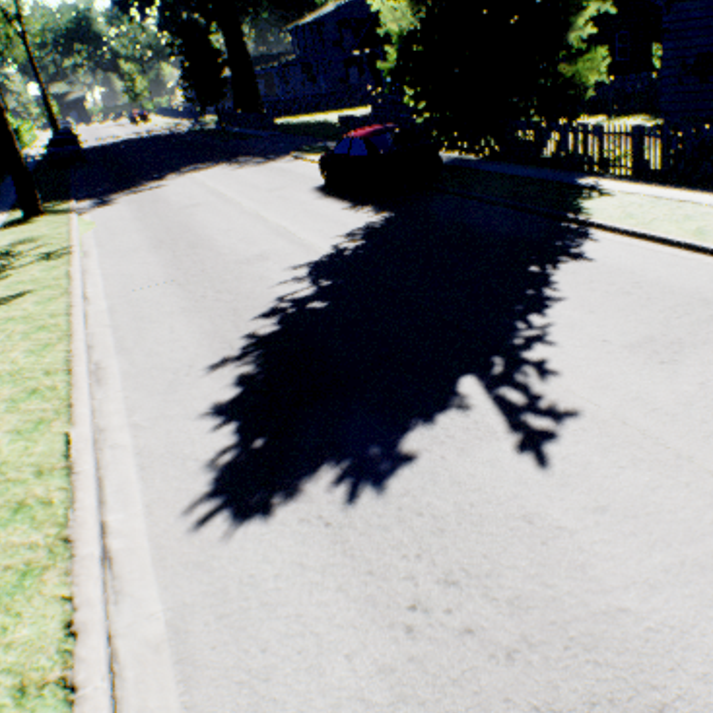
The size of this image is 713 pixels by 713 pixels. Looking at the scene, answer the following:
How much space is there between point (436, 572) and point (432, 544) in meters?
0.27

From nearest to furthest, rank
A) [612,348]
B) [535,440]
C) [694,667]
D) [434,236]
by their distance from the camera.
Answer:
[694,667] < [535,440] < [612,348] < [434,236]

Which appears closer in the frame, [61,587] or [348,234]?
[61,587]

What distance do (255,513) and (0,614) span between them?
178 centimetres

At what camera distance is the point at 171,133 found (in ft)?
187

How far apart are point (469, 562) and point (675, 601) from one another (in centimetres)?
135

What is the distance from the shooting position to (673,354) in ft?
21.1

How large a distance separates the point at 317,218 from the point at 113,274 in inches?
189

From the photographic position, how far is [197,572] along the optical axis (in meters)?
4.93

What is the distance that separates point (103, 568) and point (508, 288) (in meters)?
6.26

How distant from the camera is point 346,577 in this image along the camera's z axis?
4.54 meters

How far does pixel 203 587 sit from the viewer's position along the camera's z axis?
4771 mm

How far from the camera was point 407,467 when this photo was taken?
18.2 feet

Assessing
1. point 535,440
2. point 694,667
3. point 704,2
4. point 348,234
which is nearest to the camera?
point 694,667

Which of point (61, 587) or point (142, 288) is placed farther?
point (142, 288)

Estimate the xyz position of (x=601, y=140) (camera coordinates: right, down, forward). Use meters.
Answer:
(6.32, -5.56, 14.94)

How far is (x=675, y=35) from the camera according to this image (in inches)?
606

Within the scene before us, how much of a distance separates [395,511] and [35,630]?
99.5 inches

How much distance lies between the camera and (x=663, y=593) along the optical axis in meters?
3.81

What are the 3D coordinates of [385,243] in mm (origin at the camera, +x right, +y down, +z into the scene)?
(650, -2293, 12380)

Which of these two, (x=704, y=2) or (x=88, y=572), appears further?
(x=704, y=2)

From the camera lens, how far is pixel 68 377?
8.50 meters

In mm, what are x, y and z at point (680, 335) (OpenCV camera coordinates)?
(3789, -254, 6783)
